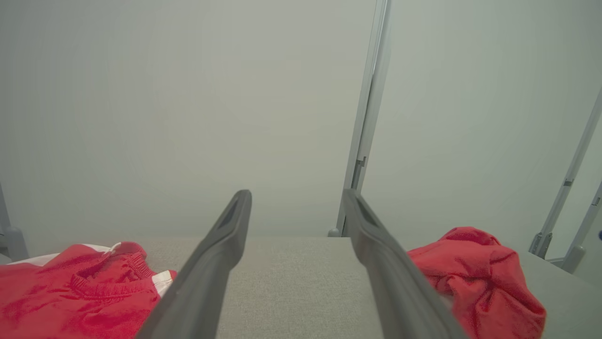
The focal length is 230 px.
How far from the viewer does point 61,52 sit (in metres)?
0.501

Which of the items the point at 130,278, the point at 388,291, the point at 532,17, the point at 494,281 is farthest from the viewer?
the point at 532,17

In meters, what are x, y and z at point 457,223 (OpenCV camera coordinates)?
(0.620, 0.176, 0.906)

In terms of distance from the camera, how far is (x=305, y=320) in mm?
280

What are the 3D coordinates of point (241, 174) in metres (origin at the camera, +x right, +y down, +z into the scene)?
(-0.178, -0.015, 0.681)

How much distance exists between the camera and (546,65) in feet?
2.522

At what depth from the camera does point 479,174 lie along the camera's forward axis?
2.816 ft

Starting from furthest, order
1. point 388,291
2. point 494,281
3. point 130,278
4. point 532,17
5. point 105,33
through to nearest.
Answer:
1. point 532,17
2. point 105,33
3. point 130,278
4. point 494,281
5. point 388,291

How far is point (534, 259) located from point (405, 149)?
17.25 inches

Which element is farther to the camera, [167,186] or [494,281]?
[167,186]

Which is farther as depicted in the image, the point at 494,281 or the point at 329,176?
the point at 329,176

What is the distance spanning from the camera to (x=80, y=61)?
51.5 cm

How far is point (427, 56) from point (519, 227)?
0.859 meters

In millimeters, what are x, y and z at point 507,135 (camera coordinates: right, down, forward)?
(764, -162, 830)

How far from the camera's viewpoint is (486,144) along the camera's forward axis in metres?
0.824

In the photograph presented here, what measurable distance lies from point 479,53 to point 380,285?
96.0 centimetres

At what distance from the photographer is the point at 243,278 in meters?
0.339

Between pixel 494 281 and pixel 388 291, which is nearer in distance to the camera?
pixel 388 291

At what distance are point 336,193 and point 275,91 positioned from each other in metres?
0.372

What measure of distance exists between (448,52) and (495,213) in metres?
0.676

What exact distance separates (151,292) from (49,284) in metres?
0.151

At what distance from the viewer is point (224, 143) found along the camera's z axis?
0.646 m

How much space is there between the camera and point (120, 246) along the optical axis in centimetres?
34.7
